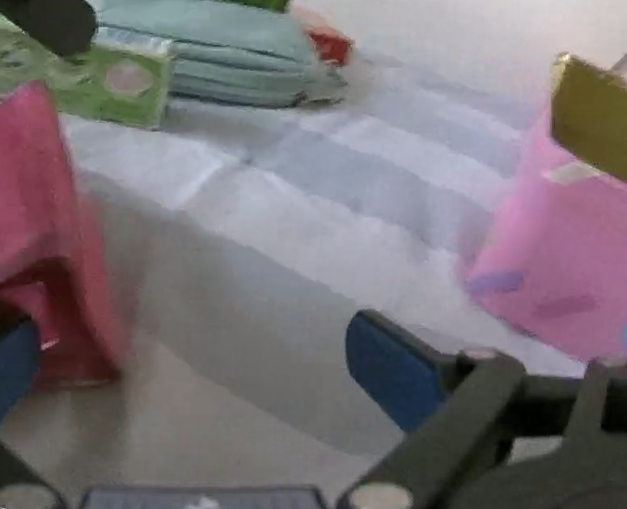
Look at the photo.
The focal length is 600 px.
(1) The pink wallet at (2, 241) — depth in mm?
Solution: Approx. 117 millimetres.
(2) From the camera's point of view, is the surface at (303, 85) more than 500 millimetres away? (Y/N)
Solution: N.
(3) For the surface at (336, 328) and the surface at (290, 71), which is farther from the camera?
Solution: The surface at (290, 71).
(4) checking depth order, the surface at (400, 461) or the surface at (461, 363) nearer the camera?
Solution: The surface at (400, 461).
(5) I want to know how far the surface at (334, 400) is from the camera. Measure in mm.
Solution: Approx. 175 millimetres.
(6) How far does the surface at (579, 291) lie from the point of view of this shot in mm?
Solution: Approx. 212 millimetres.
(7) What's the as-the-crow-flies distance from the surface at (290, 71) to the surface at (579, 291) in mm?
Solution: Approx. 201 millimetres.
